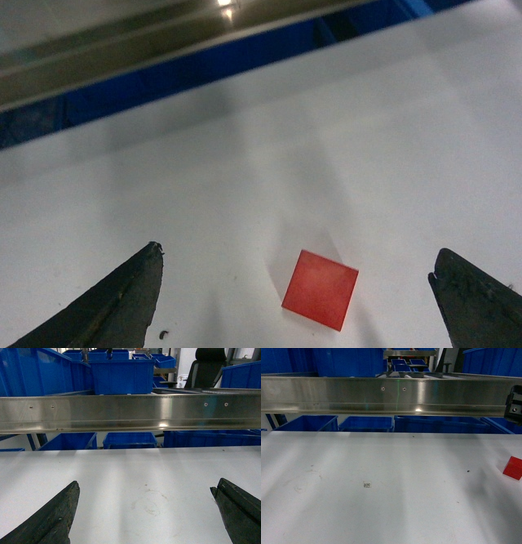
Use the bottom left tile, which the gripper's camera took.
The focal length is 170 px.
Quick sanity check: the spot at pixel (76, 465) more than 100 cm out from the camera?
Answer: no
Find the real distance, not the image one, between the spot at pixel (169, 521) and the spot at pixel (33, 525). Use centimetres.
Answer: 28.9 cm
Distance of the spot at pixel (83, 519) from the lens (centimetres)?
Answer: 31.6 cm
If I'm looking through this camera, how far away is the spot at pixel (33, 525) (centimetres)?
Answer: 6.5 cm
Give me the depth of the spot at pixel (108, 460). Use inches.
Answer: 19.4 in
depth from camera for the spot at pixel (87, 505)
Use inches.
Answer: 13.6 in
